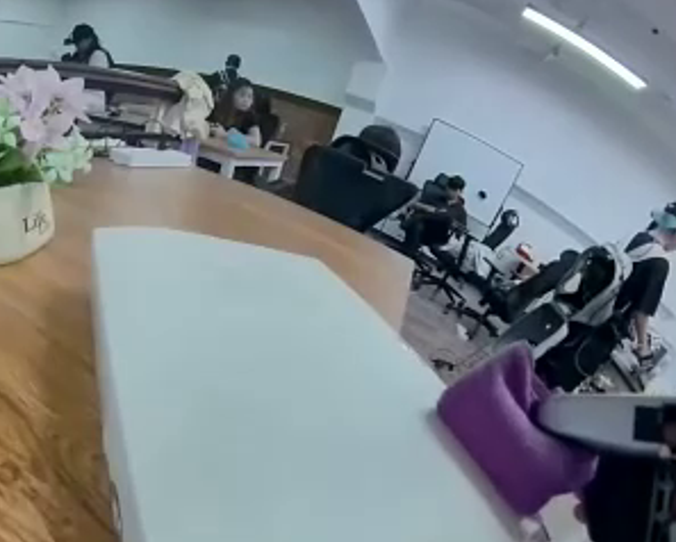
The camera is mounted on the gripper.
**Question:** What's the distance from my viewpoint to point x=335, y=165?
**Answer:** 155 cm.

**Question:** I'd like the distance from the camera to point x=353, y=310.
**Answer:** 32 cm.

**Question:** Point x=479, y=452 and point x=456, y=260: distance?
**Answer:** 345 cm.

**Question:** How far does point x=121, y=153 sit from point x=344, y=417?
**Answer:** 88 cm.

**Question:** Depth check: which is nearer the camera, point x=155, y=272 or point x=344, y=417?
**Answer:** Point x=344, y=417.

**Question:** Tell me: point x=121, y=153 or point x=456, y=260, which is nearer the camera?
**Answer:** Point x=121, y=153.

